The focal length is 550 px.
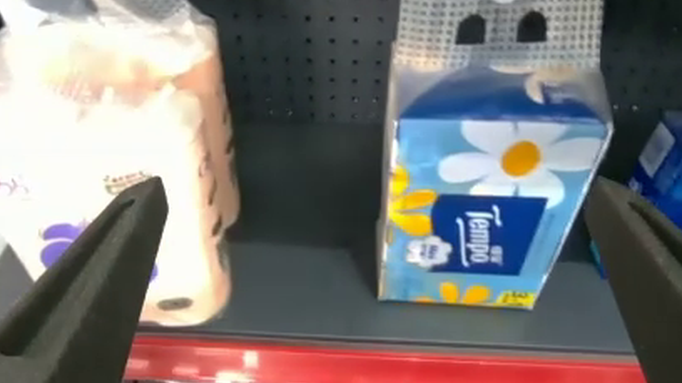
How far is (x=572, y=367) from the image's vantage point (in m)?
0.444

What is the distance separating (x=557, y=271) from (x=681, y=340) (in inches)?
17.01

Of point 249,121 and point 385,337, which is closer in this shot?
point 385,337

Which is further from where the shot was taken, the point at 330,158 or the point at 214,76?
the point at 330,158

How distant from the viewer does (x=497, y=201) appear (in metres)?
0.379

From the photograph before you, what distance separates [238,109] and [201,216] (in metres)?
0.264

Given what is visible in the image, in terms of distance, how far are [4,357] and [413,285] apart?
1.283 ft

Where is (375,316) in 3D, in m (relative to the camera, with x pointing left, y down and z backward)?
(-0.029, 0.106, -0.463)

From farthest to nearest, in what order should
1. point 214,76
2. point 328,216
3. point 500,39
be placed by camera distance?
point 328,216 → point 214,76 → point 500,39

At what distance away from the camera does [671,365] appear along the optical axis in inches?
3.76

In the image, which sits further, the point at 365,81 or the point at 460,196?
the point at 365,81

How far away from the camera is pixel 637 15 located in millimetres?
546

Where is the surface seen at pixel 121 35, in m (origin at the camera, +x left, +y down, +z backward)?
(0.157, -0.111, -0.398)

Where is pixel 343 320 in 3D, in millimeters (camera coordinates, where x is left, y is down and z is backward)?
(-3, 109, -461)

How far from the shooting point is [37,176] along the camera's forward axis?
0.350 meters

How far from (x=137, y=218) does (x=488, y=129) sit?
0.267m

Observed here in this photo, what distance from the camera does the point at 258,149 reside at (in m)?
0.605

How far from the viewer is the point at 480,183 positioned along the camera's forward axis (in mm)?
369

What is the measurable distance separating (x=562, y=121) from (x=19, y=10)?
0.393m

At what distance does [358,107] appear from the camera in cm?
62.7

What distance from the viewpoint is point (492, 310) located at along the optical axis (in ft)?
1.535

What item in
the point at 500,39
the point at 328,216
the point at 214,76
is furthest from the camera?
the point at 328,216

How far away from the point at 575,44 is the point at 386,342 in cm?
26.0
